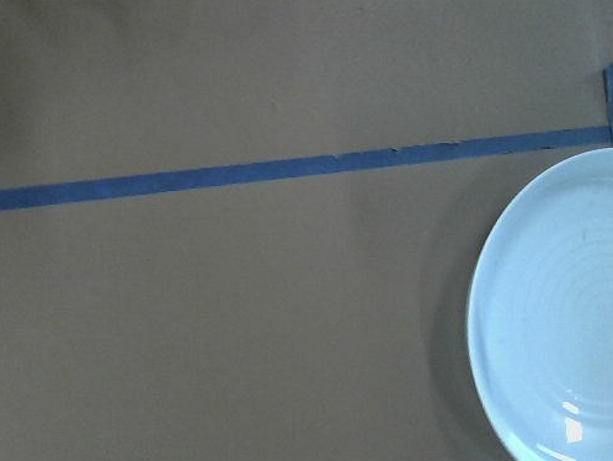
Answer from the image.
please estimate depth for the spot at [570, 80]
1) 50.1 centimeters
2) 32.3 centimeters
2) 32.3 centimeters
Is the spot at [554, 22] nearer than 10 centimeters to the camera or not?
1) No
2) Yes
1) No
Which is farther from the spot the photo was taken from, the spot at [411, 190] or the spot at [12, 343]?
1) the spot at [411, 190]
2) the spot at [12, 343]
1) the spot at [411, 190]
Is the spot at [121, 16] out past 20 centimeters from the camera?
1) Yes
2) No
1) Yes
Give the depth of the spot at [47, 244] relative to the camera.
1) 8.1 centimeters
2) 26.5 centimeters
3) 14.6 centimeters
2) 26.5 centimeters
